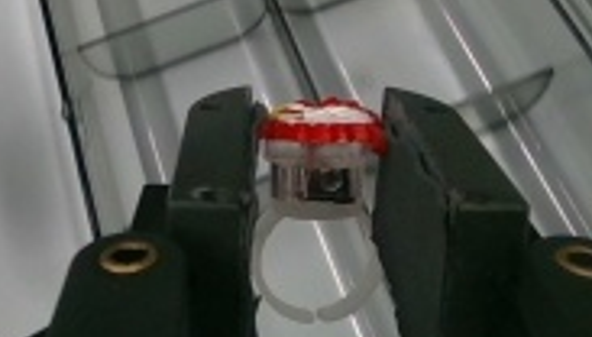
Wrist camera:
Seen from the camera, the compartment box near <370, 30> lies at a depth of 22.3 cm.
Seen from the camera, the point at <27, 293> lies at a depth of 20.5 cm.
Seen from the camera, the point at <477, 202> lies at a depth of 7.3 cm.
